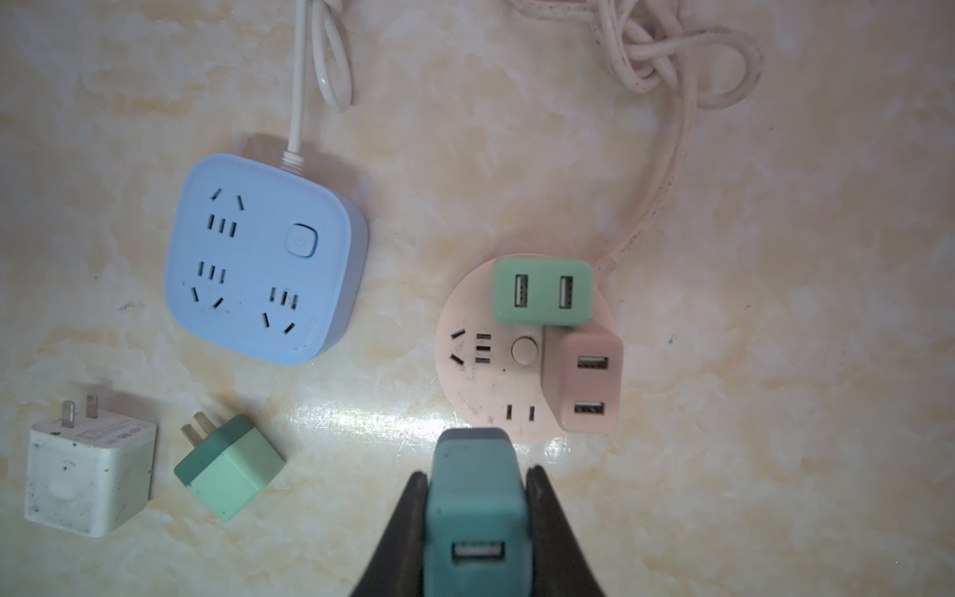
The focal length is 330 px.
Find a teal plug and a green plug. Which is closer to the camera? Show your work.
Teal plug: pixel (479, 548), depth ≈ 7.4 cm
Green plug: pixel (234, 463), depth ≈ 19.9 cm
Compare the depths: 7.4 < 19.9
Answer: teal plug
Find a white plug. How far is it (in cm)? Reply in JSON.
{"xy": [87, 452], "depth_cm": 19.6}
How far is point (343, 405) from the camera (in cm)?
22.1
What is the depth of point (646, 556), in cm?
22.5
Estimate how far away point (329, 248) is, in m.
0.18
